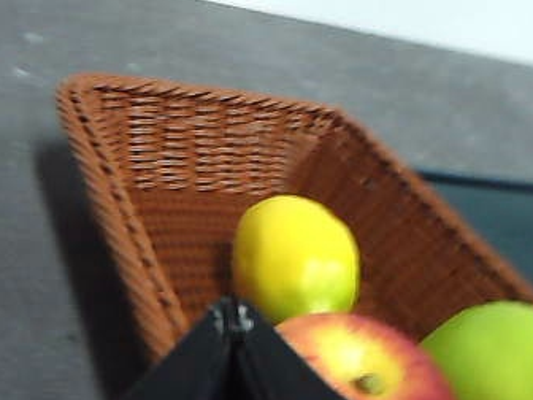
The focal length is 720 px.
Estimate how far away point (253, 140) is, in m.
0.437
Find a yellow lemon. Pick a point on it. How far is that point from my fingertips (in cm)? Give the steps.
Where the fingertips would meet: pixel (231, 324), depth ≈ 13.3 cm
Yellow lemon: pixel (295, 256), depth ≈ 29.9 cm
Ahead = object depth - fingertip depth = 29.9 - 13.3 = 16.6 cm
Right of the fingertips ≈ 2.6 cm
Down from the fingertips ≈ 0.5 cm
Distance = √(ahead² + right² + down²) = √(16.6² + 2.6² + 0.5²) = 16.8 cm
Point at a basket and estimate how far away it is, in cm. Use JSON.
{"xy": [191, 161], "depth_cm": 42.0}
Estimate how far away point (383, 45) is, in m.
0.886
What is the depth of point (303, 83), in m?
0.672
